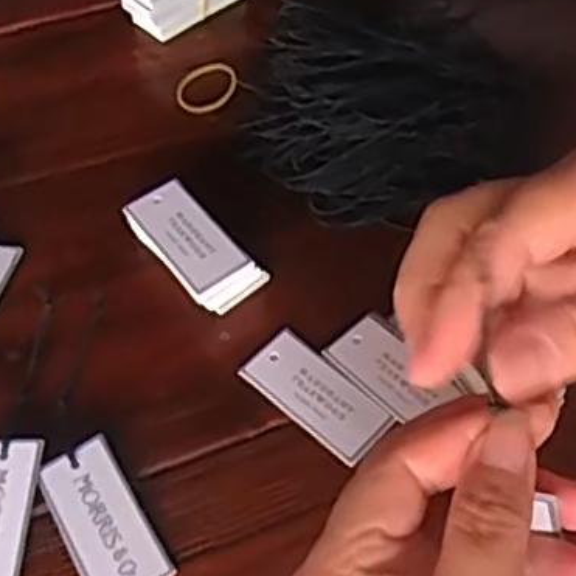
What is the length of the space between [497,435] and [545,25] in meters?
0.310

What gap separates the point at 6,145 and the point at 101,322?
0.126 metres

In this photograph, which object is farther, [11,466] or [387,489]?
[11,466]

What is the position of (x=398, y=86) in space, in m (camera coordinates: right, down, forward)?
(0.050, -0.092, 0.402)

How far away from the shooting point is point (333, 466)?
32.8cm

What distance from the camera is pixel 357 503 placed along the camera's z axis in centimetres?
23.2

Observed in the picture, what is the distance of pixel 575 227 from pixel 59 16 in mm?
361

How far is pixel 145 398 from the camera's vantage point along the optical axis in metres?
0.349

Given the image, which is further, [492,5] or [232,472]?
[492,5]

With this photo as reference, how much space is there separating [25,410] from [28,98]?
189mm

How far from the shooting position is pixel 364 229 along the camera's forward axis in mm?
392

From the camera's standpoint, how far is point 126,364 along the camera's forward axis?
35.8cm

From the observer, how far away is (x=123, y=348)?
36.2cm

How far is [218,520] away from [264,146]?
17.1cm

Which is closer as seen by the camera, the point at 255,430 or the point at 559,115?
the point at 255,430

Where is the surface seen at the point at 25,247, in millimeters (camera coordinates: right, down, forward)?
(-115, -18, 401)

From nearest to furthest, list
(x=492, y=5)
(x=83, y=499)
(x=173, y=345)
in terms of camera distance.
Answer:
(x=83, y=499) → (x=173, y=345) → (x=492, y=5)

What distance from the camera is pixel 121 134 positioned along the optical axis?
44.3 cm

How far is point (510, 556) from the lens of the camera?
0.699ft

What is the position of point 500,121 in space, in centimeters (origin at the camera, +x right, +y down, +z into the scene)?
(9.6, -7.5, 39.7)

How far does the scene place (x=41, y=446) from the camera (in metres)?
0.334

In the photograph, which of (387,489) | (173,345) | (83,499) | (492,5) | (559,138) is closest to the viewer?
(387,489)

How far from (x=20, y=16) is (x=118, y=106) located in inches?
4.03
